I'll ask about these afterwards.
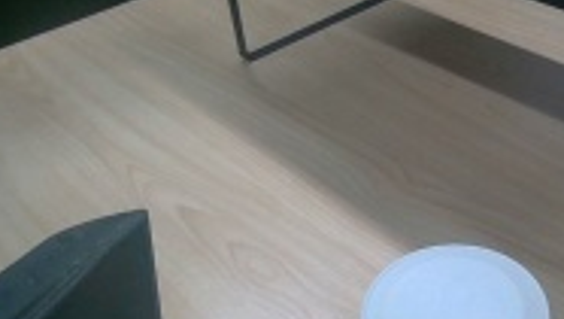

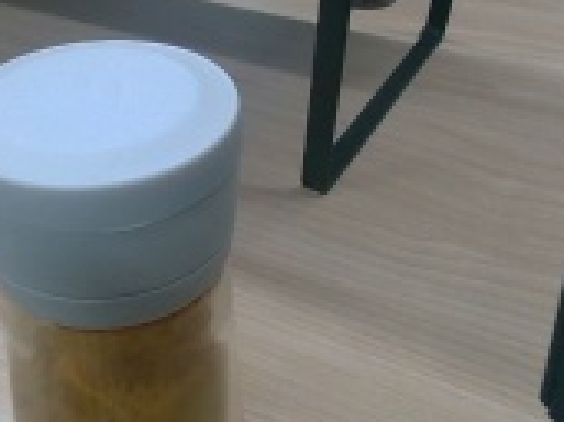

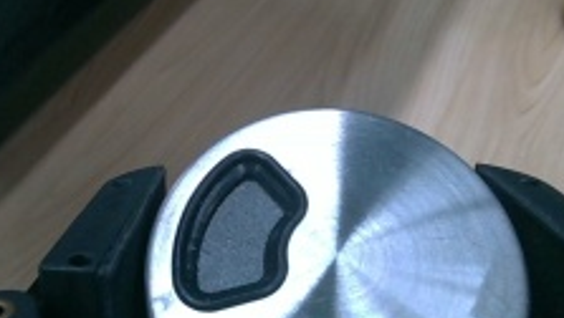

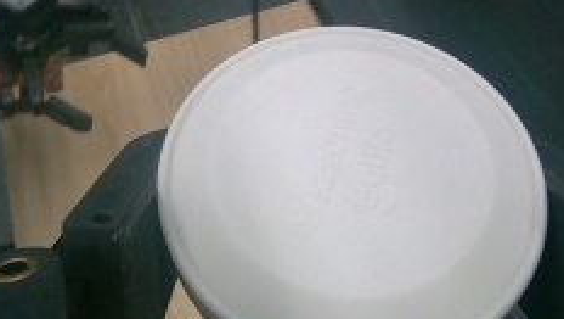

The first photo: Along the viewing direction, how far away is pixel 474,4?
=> Around 31 in
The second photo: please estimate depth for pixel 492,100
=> Around 20 in
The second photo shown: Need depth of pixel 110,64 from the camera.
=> Around 7 in
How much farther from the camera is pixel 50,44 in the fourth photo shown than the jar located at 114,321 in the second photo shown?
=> 16 in
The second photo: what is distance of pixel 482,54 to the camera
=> Around 22 in
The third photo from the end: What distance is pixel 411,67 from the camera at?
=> Around 21 in
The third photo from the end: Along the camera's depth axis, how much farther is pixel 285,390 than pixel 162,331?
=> Around 5 in
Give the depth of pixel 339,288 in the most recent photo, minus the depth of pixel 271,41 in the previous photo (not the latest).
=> -16 in
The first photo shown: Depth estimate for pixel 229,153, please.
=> Around 24 in
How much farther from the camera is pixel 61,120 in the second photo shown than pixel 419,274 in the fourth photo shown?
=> 3 in
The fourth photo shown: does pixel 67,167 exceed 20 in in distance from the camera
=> Yes
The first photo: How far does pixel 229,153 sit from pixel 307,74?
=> Around 6 in
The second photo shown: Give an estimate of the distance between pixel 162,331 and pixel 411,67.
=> Around 16 in
